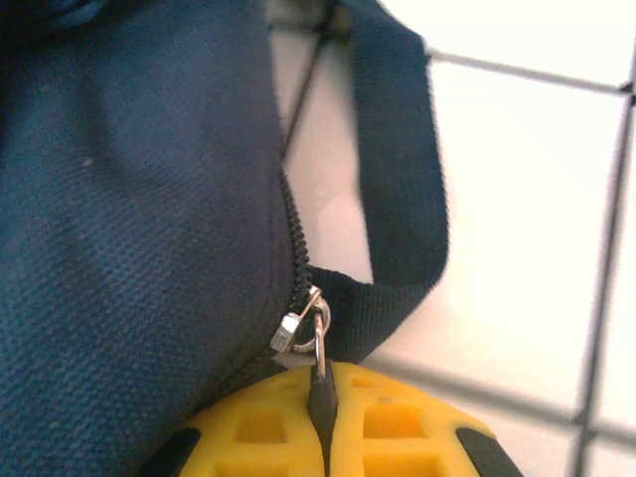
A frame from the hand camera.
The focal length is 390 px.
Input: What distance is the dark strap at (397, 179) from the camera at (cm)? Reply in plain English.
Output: Close to 11.7 centimeters.
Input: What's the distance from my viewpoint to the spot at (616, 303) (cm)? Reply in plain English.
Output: Maybe 10.8 centimeters.
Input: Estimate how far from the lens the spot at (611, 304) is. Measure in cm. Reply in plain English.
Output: I'd estimate 10.8 centimeters.
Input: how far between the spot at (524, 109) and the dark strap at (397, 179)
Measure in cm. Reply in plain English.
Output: Estimated: 4.6 centimeters.
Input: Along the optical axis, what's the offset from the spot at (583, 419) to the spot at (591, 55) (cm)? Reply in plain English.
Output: 2.1 centimeters, approximately.
